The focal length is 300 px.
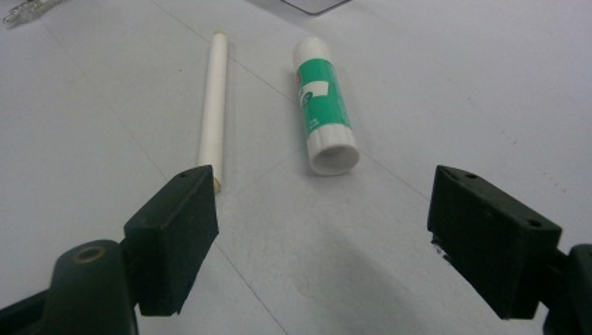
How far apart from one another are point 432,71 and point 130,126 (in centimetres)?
20.8

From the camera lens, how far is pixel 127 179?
0.540 feet

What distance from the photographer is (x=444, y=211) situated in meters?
0.089

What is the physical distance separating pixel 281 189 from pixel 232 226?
1.24 inches

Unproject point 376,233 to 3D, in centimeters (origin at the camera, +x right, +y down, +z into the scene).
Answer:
(3.8, 3.1, 14.3)

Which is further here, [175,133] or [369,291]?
[175,133]

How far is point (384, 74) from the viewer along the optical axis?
215 millimetres

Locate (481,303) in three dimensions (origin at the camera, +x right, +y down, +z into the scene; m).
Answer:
(0.076, 0.056, 0.123)

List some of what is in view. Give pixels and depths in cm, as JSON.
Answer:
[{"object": "glue stick", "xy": [323, 105], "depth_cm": 16.0}]

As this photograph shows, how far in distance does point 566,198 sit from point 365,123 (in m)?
0.109

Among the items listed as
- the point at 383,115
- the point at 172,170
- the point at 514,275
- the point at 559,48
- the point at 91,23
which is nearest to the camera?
the point at 514,275

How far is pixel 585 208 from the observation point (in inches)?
5.82

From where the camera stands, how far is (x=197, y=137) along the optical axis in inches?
7.17

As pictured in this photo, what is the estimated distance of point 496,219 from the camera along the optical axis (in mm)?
70

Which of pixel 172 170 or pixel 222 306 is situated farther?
pixel 172 170

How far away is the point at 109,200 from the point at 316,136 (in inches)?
4.41

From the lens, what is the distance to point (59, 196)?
15.9 centimetres

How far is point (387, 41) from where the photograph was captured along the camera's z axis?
242mm
